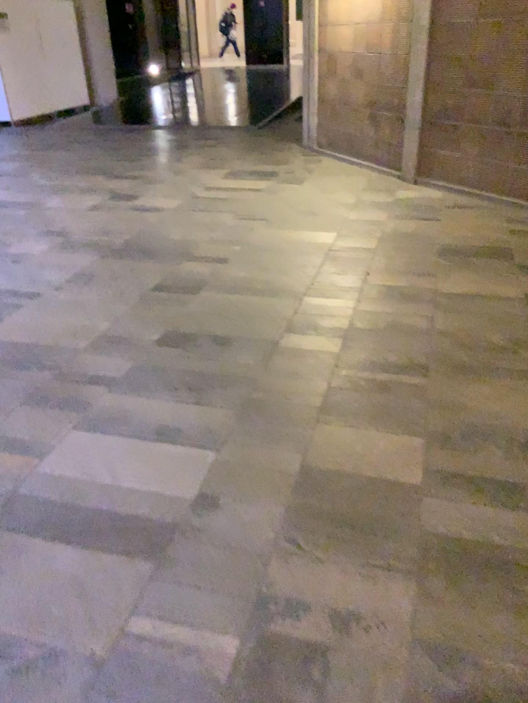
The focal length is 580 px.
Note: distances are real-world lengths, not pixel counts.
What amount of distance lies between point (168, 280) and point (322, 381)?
1.45 meters

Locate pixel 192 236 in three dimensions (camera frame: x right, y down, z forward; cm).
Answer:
(-51, -78, 425)

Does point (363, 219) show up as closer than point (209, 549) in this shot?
No

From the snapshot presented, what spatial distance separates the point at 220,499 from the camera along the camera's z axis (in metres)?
1.87

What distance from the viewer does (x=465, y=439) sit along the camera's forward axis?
6.90 ft

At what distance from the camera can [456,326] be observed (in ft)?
9.48

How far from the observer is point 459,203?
484 cm

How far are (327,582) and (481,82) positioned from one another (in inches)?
168

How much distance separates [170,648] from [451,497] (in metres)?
0.96

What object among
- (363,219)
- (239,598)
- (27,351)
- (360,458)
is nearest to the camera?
(239,598)

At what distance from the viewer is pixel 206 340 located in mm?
2836

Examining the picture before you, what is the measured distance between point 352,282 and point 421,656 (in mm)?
2304

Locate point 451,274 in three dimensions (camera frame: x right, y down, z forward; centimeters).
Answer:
(112, -41, 349)

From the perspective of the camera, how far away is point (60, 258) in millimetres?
3969

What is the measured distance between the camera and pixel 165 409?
2.35 m

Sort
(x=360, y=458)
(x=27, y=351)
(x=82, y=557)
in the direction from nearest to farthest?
(x=82, y=557) < (x=360, y=458) < (x=27, y=351)

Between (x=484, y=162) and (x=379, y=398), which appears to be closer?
(x=379, y=398)

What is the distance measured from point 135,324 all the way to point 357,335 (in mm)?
1138

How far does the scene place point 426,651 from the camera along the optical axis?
1.40 meters

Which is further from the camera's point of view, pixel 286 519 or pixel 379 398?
pixel 379 398

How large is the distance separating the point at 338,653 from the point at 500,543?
60cm

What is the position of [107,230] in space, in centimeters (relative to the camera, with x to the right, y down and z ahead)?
(-119, -86, 446)

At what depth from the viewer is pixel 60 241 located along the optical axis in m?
4.29
